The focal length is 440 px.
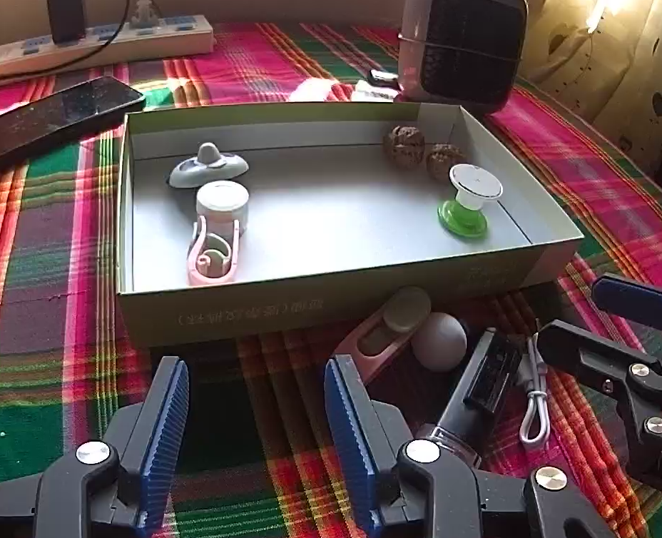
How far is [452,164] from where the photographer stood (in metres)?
0.275

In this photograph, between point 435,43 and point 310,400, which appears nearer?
point 310,400

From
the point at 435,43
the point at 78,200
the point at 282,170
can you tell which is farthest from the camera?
the point at 435,43

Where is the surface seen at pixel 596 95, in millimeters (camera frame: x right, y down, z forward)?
(508, -307, 665)

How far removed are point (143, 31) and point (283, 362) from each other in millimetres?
385

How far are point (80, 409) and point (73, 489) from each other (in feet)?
0.331

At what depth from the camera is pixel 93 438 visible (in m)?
0.138

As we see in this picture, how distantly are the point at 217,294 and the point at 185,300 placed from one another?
0.012 meters

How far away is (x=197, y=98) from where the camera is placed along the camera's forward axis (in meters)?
0.322

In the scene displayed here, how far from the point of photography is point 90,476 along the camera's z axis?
64 millimetres

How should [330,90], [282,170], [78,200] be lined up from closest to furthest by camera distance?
[78,200], [282,170], [330,90]

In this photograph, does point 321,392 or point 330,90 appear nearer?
point 321,392

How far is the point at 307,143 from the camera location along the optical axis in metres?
0.287

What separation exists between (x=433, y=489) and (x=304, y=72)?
15.78 inches

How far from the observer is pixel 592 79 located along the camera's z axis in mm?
660

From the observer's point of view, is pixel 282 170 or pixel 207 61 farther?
pixel 207 61

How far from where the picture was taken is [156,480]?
7.3 centimetres

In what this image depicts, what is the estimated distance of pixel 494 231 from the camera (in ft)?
0.866

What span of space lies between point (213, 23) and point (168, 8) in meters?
0.067

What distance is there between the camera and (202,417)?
0.509 feet

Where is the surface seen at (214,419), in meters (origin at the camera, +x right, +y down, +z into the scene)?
(-0.043, 0.058, 0.156)

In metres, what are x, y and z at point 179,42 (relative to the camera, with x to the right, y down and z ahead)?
(-0.145, -0.229, 0.381)

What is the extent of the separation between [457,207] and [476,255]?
70mm
